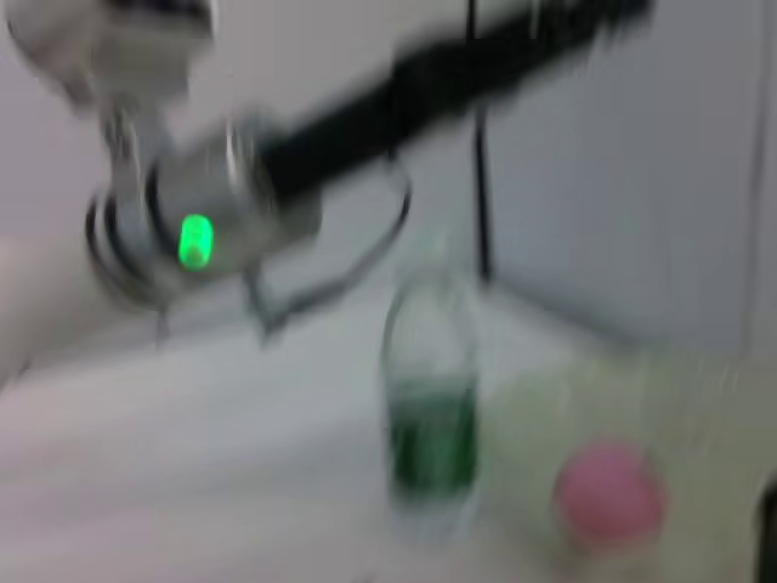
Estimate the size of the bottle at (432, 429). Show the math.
Physical size ≈ 17.9 cm
Edges: (424, 253), (437, 540)
Apparent size = √((437 - 424)² + (540 - 253)²) = 287 px
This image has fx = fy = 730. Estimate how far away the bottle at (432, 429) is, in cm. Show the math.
Depth = focal length · physical size / apparent size = 730 · 17.9 / 287 = 45.5 cm
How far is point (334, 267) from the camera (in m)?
0.88
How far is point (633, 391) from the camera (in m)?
0.53
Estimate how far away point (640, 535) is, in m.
0.40
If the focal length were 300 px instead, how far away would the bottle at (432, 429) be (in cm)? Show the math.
Depth = focal length · physical size / apparent size = 300 · 17.9 / 287 = 18.7 cm
